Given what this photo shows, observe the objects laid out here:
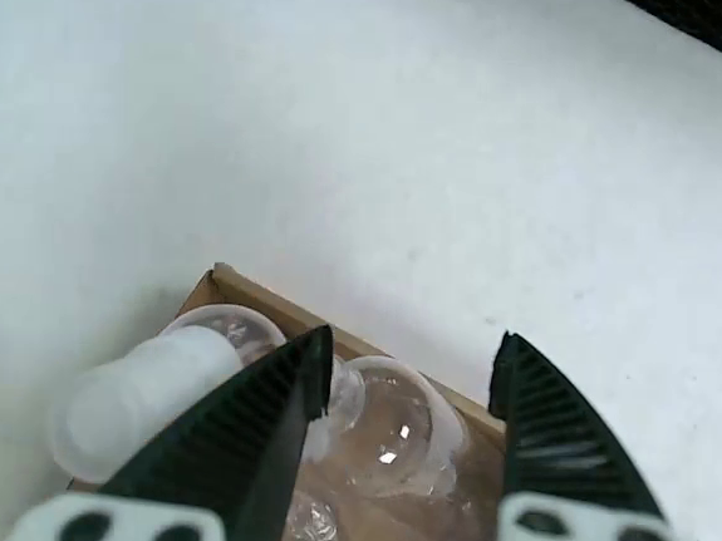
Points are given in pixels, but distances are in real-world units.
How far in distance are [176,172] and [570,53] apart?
0.721 ft

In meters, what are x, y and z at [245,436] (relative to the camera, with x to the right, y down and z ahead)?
(-0.020, 0.028, 0.098)

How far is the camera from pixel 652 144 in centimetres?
29.7

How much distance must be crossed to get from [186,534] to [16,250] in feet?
0.80

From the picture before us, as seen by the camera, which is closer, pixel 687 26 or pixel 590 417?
pixel 590 417

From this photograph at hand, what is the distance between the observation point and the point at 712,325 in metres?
0.27

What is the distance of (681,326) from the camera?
273mm

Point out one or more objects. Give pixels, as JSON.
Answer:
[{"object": "open-necked bottle", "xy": [391, 426]}]

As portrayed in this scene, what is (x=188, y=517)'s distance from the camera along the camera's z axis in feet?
0.25

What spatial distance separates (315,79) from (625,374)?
21.3 cm

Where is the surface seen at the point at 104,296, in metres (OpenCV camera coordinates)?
(-0.119, 0.012, 0.265)

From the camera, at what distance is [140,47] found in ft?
0.98

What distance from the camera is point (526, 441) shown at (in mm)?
94

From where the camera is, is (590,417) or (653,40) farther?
(653,40)

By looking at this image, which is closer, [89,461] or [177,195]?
[89,461]

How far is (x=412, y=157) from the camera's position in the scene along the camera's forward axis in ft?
0.95

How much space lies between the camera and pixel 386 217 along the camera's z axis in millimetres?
281

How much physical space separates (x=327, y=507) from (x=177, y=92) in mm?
214
